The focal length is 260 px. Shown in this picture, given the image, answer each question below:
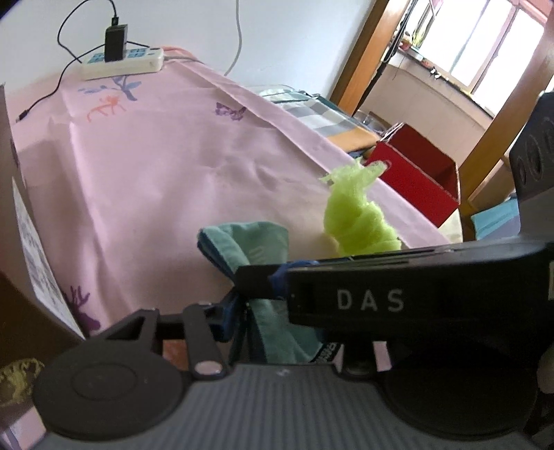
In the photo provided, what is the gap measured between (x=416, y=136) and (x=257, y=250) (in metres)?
0.639

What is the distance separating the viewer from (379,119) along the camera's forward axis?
230.5 centimetres

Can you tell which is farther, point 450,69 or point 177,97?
point 450,69

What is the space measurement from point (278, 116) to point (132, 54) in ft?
1.074

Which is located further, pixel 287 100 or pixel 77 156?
pixel 287 100

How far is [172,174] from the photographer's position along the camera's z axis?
223 millimetres

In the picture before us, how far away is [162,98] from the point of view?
12.42 inches

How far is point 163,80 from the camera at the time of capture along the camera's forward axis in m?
0.355

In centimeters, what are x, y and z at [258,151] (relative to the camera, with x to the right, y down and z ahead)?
(-3.2, -9.1, 28.8)

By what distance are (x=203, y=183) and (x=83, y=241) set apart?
0.391ft

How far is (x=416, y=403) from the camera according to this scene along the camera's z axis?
4.4 centimetres

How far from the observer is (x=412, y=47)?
1472 mm

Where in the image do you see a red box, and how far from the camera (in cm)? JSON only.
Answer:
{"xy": [416, 173], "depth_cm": 41.1}

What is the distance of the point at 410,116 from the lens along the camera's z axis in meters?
2.086

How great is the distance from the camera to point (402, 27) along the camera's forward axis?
108.3 centimetres

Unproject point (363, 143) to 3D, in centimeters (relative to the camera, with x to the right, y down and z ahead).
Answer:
(19.7, -22.2, 61.2)

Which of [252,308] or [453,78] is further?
[453,78]

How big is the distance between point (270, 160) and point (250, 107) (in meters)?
0.137
